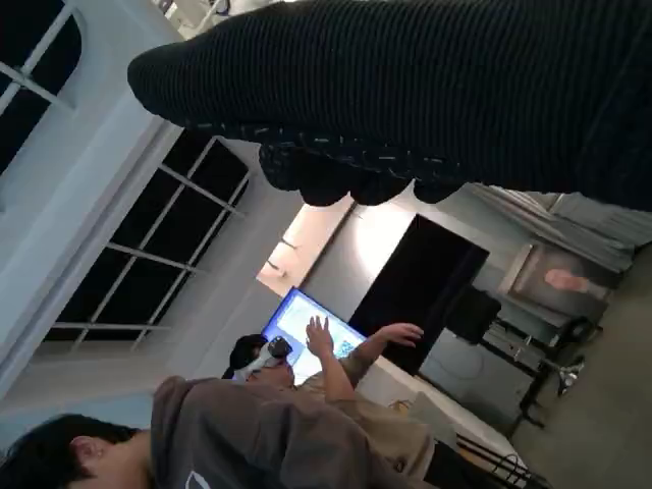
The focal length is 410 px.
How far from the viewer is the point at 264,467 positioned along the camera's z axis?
1.606 feet

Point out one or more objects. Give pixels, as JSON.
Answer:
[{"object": "person", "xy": [255, 428]}]
